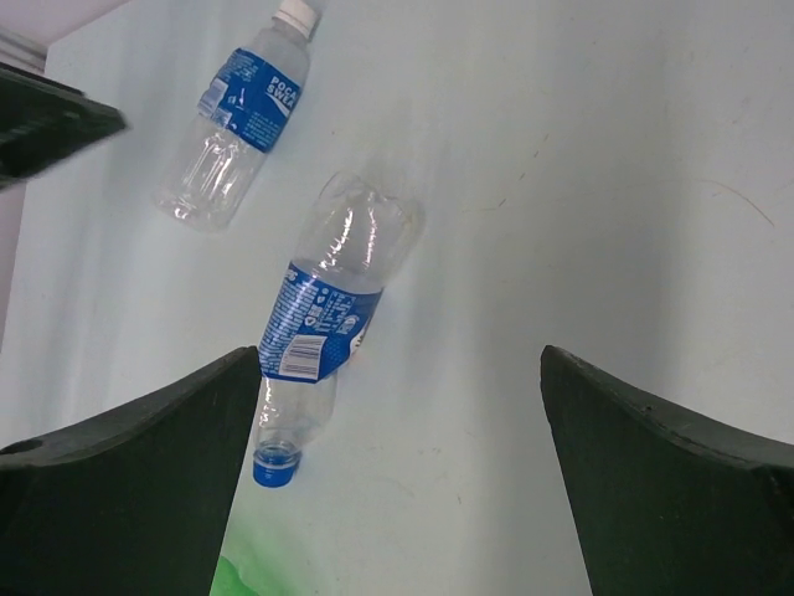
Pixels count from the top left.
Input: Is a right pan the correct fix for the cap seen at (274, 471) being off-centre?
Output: no
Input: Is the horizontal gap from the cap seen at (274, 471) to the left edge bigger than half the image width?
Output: no
